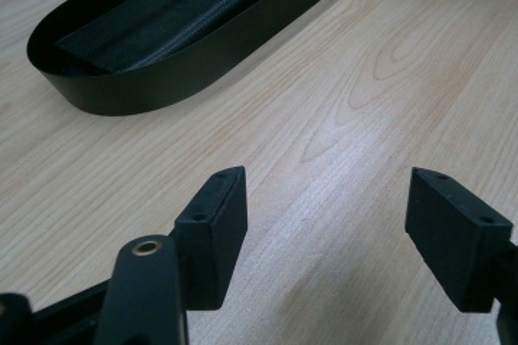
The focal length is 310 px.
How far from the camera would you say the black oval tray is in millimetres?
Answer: 196 mm
